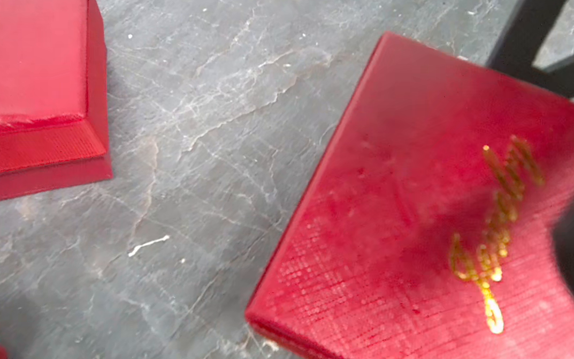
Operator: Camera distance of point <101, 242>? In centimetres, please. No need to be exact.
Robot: 14 centimetres.
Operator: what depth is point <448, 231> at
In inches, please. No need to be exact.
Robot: 3 inches.
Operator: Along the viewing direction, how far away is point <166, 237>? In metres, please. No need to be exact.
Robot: 0.14 metres.
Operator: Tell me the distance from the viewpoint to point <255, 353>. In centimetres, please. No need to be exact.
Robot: 12 centimetres.
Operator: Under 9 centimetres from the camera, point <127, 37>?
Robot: No.
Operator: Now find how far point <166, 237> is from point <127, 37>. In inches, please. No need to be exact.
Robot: 5 inches.
